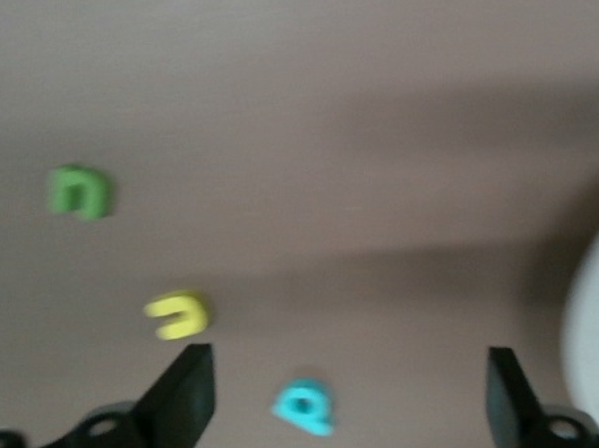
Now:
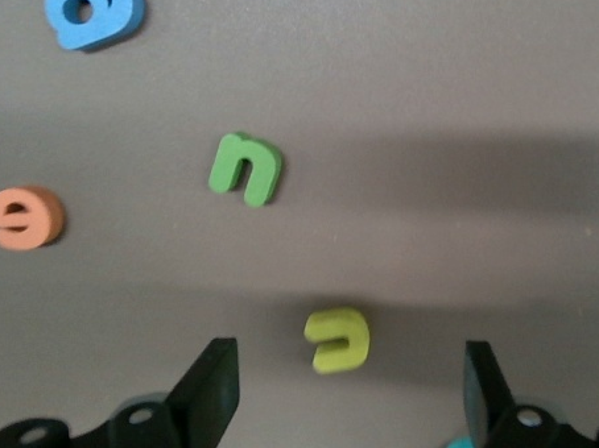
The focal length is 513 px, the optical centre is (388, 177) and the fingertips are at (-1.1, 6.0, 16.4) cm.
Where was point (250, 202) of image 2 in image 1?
[87, 216]
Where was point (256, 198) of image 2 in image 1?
[92, 213]
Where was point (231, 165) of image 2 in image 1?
[65, 191]
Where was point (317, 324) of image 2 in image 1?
[154, 305]
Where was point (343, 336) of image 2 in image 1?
[180, 311]
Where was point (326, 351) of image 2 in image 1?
[166, 323]
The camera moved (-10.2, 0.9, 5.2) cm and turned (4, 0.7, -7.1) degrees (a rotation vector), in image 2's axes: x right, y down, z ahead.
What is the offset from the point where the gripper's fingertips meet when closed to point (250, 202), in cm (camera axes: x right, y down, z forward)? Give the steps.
In image 1: (87, 216)
Lens distortion: small
With the camera's turn undone = (87, 216) rotated by (-4, -0.7, 7.1) degrees = (72, 214)
Shift in x = 72 - 250 = -178 px
Pixels from centre = 72 - 388 = -316 px
Depth = (focal length * move right - pixels from centre * move ahead) / shift = (513 * (-10.2) - (-316) * 5.2) / (-178) = (-5232.6 - (-1643.2)) / (-178) = -3589.4 / (-178) = 20.2 cm
Right of the camera = (x - centre x) * depth / focal length = (250 - 388) * 20.2 / 513 = -5.4 cm
Down from the camera = (y - centre y) * depth / focal length = (202 - 177) * 20.2 / 513 = 1.0 cm
Offset = (right, down, depth) - fingertips = (-5.4, 1.0, 20.2) - (-1.1, 6.0, 16.4) = (-4.3, -5.0, 3.8) cm
Between the fingers? no
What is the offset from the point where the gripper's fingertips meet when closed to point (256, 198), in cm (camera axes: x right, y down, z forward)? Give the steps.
In image 1: (92, 213)
Lens distortion: small
With the camera's turn undone = (92, 213) rotated by (-4, -0.7, 7.1) degrees = (78, 212)
Shift in x = 78 - 256 = -178 px
Pixels from centre = 78 - 388 = -310 px
Depth = (focal length * move right - pixels from centre * move ahead) / shift = (513 * (-10.2) - (-310) * 5.2) / (-178) = (-5232.6 - (-1612)) / (-178) = -3620.6 / (-178) = 20.3 cm
Right of the camera = (x - centre x) * depth / focal length = (256 - 388) * 20.3 / 513 = -5.2 cm
Down from the camera = (y - centre y) * depth / focal length = (198 - 177) * 20.3 / 513 = 0.8 cm
Offset = (right, down, depth) - fingertips = (-5.2, 0.8, 20.3) - (-1.1, 6.0, 16.4) = (-4.1, -5.2, 3.9) cm
Between the fingers? no
